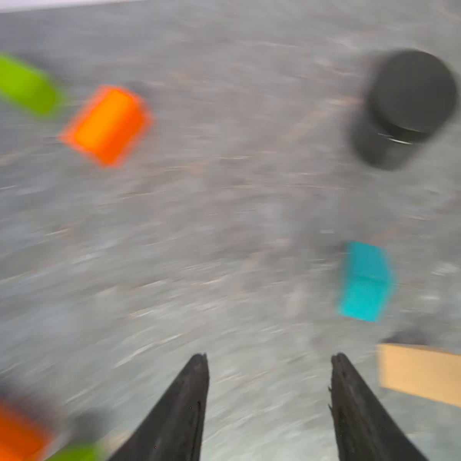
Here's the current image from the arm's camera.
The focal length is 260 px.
Closer to the TCP: the green wooden brick located at (12, 79) or the teal block located at (368, 274)?
The teal block.
